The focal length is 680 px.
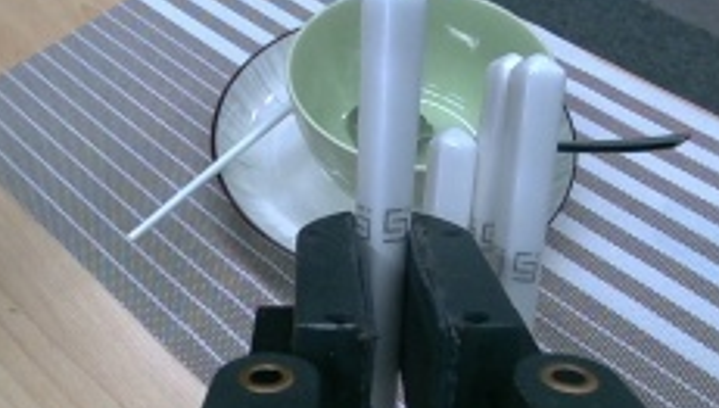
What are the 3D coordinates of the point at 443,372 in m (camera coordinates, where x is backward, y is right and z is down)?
(-0.076, 0.009, 0.019)

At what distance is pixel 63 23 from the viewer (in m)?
0.438

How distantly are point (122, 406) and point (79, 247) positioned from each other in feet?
0.297

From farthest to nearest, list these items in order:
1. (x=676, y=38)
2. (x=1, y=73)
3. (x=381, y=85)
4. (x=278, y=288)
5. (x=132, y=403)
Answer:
(x=676, y=38) → (x=1, y=73) → (x=278, y=288) → (x=132, y=403) → (x=381, y=85)

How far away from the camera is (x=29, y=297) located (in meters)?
0.312

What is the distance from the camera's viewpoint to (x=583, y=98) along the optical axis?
40.3 centimetres

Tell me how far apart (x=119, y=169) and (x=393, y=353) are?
0.972 ft

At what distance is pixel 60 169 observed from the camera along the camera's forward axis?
1.185 ft

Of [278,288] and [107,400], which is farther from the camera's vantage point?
[278,288]

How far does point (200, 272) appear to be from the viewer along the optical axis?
12.71 inches

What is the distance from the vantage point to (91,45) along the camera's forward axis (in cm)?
42.3

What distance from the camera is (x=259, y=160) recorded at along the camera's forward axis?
35.3 centimetres

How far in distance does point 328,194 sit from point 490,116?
0.251 meters

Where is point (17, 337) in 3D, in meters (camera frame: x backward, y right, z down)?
(-0.299, -0.157, 0.061)

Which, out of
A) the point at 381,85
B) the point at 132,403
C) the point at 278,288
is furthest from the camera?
the point at 278,288

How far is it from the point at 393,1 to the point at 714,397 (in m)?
0.276

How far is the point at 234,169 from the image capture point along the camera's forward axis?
13.11 inches

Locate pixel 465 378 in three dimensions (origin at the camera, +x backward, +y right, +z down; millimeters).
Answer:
(-75, 12, 19)

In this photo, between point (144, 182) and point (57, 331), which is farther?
point (144, 182)

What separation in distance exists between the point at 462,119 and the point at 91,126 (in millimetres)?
208

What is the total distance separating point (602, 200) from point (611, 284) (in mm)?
51

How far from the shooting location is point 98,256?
0.327m

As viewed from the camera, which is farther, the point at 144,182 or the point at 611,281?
the point at 144,182
